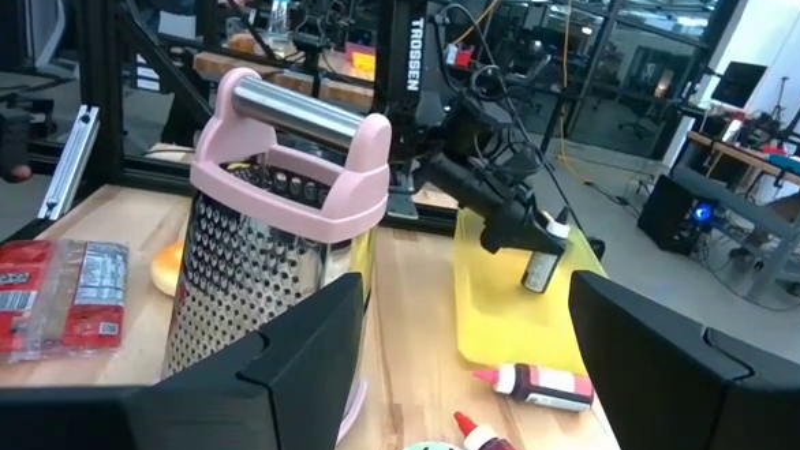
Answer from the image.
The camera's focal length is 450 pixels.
Query: Relative to the bottle at [550, 387], is the camera's pointing error a leftward one?
Result: Yes
Query: Would a gripper starting at the right edge of the image have less or more risk of hitting the bottle at [550, 387] than one at the left edge?
Result: More
